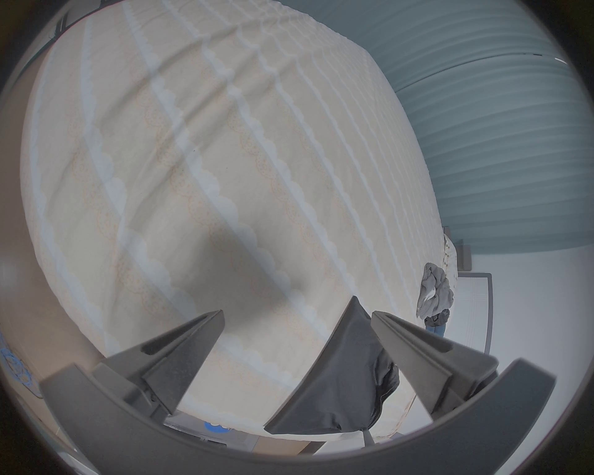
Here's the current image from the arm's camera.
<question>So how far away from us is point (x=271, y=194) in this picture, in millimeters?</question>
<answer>about 157 mm</answer>
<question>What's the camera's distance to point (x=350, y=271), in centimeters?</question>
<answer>about 22.5 cm</answer>
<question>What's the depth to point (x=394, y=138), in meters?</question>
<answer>about 0.427 m</answer>
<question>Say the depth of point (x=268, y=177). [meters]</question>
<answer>about 0.156 m</answer>
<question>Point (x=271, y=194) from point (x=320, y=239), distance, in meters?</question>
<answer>about 0.079 m</answer>
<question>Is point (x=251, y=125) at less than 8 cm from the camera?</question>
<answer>no</answer>
